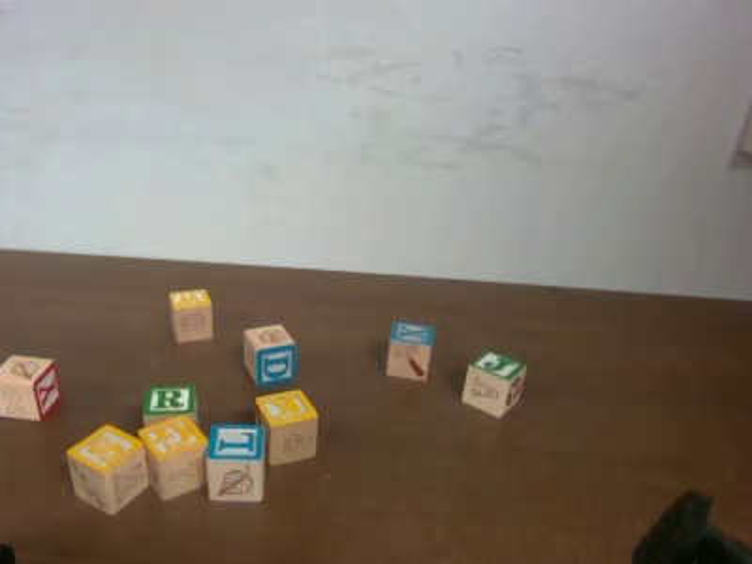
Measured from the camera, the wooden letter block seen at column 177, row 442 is 13 inches away.
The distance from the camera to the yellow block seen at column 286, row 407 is 15 inches.
